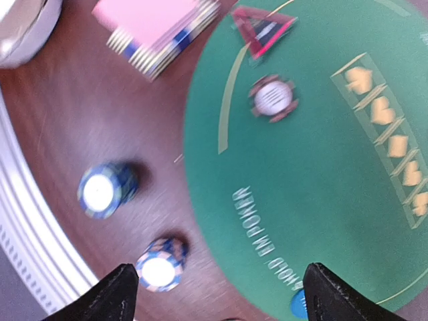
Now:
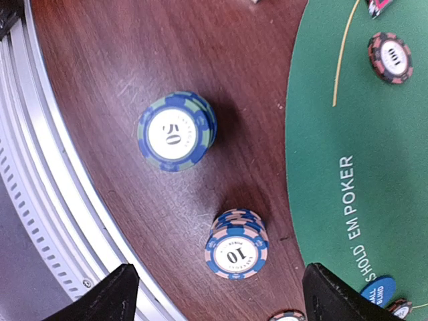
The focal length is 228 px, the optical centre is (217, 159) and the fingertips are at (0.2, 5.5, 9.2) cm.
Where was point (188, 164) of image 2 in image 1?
[110, 213]
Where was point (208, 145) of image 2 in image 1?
[121, 197]
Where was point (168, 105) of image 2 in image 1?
[93, 173]
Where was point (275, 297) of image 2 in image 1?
[213, 308]
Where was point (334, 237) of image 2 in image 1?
[246, 255]
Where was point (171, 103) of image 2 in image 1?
[94, 171]
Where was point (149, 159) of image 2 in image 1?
[87, 211]
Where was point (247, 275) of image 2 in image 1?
[170, 288]
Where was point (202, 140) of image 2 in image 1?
[116, 195]
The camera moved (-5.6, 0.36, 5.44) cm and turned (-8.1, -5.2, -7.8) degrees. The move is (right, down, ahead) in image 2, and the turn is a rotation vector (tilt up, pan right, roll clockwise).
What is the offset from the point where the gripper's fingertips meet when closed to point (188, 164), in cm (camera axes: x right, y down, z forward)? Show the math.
Same point in image 1: (110, 213)
Lens distortion: too large to triangulate
Depth ≈ 11.8 cm
Right of the camera = (x - centre x) · depth / focal length = (188 - 217) · 11.8 / 228 = -1.5 cm
Down from the camera = (y - centre y) · depth / focal length = (164 - 159) · 11.8 / 228 = 0.3 cm
Offset = (right, down, depth) - fingertips = (-1.5, 0.3, 11.8) - (0.2, 5.5, 9.2) = (-1.7, -5.2, 2.6) cm
Is that point where the fingertips would close? no
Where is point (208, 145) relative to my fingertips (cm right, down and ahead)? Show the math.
Same point in image 1: (121, 197)
Lens distortion: too large to triangulate
Depth ≈ 11.8 cm
Right of the camera = (x - centre x) · depth / focal length = (208 - 217) · 11.8 / 228 = -0.5 cm
Down from the camera = (y - centre y) · depth / focal length = (145 - 159) · 11.8 / 228 = -0.7 cm
Offset = (right, down, depth) - fingertips = (-0.5, -0.7, 11.8) - (0.2, 5.5, 9.2) = (-0.7, -6.2, 2.6) cm
Is that point where the fingertips would close? no
